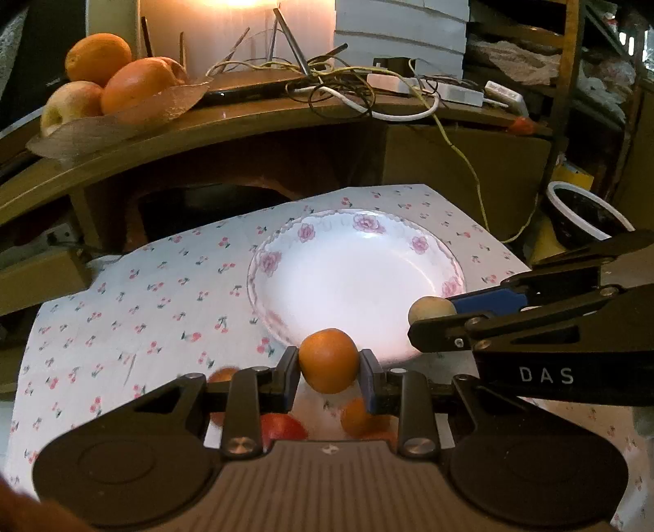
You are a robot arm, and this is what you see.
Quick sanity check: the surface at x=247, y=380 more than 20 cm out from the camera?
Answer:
no
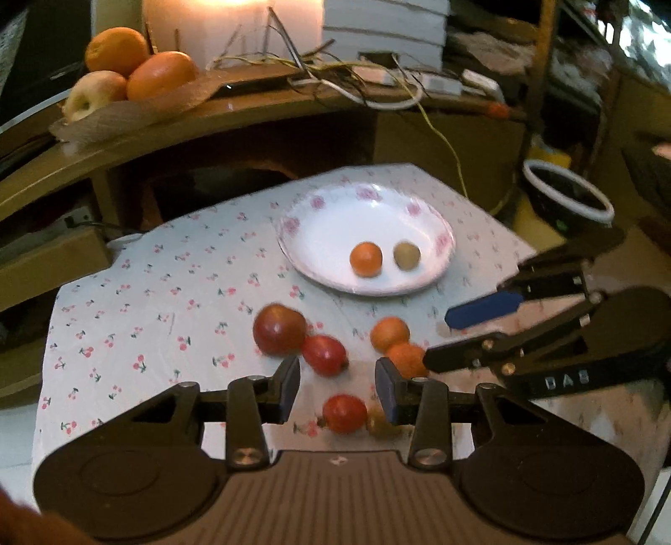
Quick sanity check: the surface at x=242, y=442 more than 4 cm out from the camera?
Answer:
yes
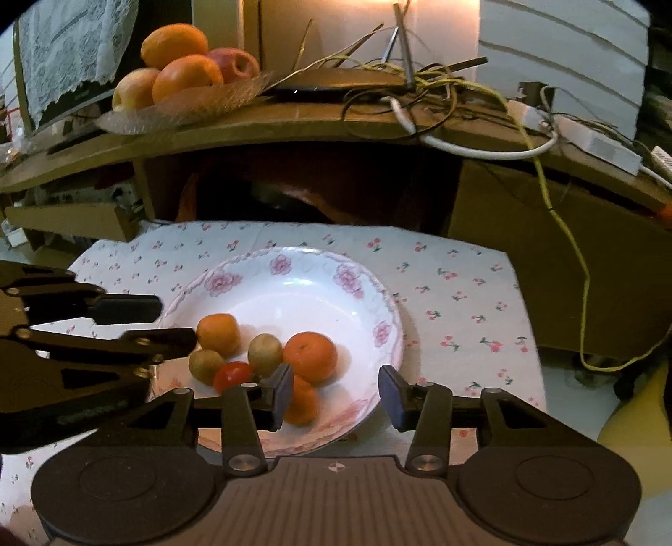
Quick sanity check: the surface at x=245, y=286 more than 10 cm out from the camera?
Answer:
yes
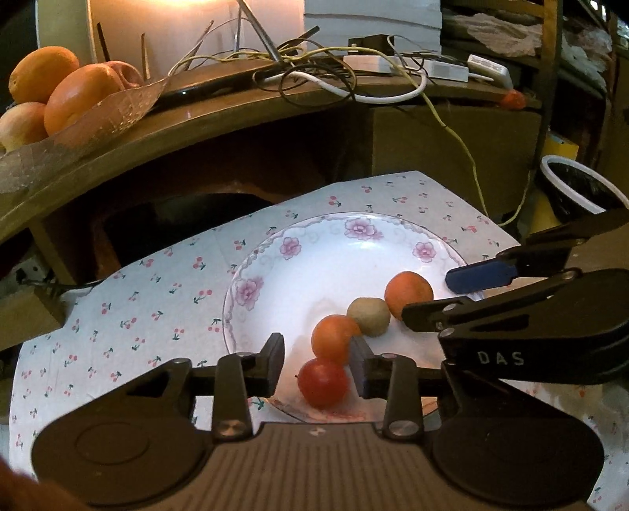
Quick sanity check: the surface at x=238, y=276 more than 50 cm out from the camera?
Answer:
no
